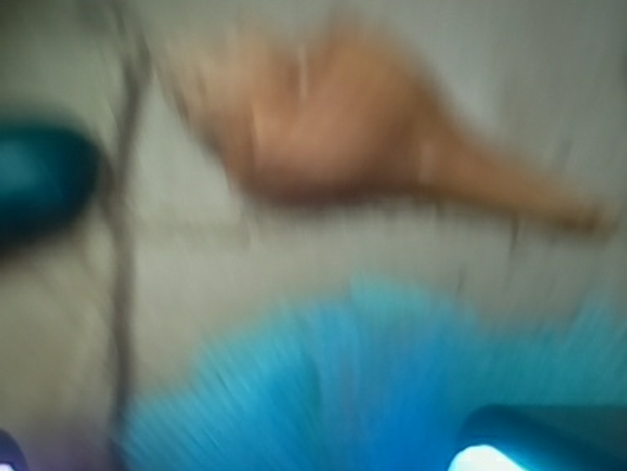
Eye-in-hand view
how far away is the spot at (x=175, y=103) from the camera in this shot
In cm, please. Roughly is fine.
The spot at (x=175, y=103) sits about 11cm away.
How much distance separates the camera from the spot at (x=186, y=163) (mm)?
I'd estimate 106mm.
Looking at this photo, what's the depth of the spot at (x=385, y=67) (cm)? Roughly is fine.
Its depth is about 9cm.
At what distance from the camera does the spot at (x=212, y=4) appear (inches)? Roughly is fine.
About 4in.
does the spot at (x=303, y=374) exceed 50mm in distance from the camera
yes
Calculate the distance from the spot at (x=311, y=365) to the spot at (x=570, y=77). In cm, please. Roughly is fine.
Estimated: 7cm.
